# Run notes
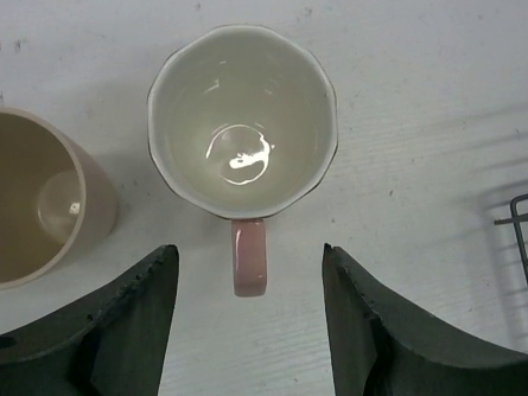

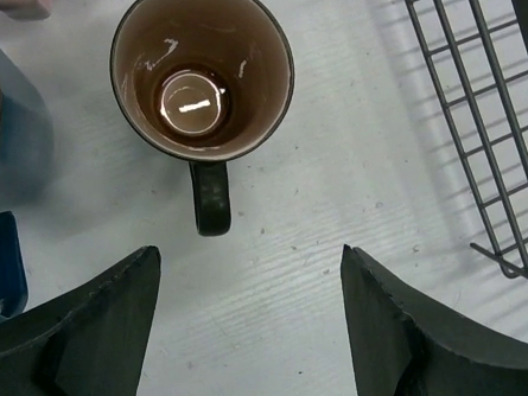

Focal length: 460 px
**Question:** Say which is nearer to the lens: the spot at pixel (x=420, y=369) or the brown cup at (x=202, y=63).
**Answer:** The spot at pixel (x=420, y=369) is closer.

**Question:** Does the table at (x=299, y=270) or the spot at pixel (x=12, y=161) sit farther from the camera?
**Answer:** The table at (x=299, y=270) is deeper.

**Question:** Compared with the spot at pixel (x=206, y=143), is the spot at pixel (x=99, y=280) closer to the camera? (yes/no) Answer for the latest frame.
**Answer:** yes

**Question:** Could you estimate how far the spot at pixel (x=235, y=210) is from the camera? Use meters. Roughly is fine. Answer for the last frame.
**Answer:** Maybe 0.25m.

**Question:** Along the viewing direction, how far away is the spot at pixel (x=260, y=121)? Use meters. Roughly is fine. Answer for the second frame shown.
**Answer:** Approximately 0.19m.

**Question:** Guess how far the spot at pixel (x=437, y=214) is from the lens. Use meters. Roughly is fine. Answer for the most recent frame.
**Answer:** Estimated at 0.28m.

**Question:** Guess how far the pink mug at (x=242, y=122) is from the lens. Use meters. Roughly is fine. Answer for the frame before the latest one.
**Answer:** That's 0.30m.

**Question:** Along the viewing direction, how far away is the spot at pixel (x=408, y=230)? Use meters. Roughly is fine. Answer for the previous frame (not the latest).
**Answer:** 0.31m or so.

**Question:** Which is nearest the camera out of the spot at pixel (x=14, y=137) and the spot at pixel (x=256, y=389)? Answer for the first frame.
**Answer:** Closer: the spot at pixel (x=14, y=137)

